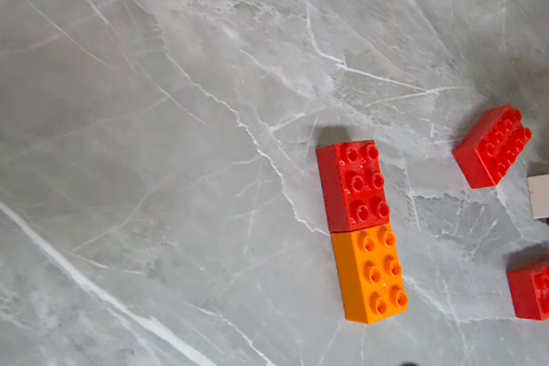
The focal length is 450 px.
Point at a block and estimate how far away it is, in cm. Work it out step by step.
Location: (371, 276)
Opposite edges: (339, 280), (402, 269)
Span in the image = √((402 − 339)² + (280 − 269)²) = 64 px
Physical span ≈ 3.8 cm
Distance from the camera = focal length × physical span / span in the image = 450 × 3.8 / 64 = 26.7 cm
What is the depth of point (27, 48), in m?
0.21
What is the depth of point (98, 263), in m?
0.21
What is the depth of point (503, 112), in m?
0.35
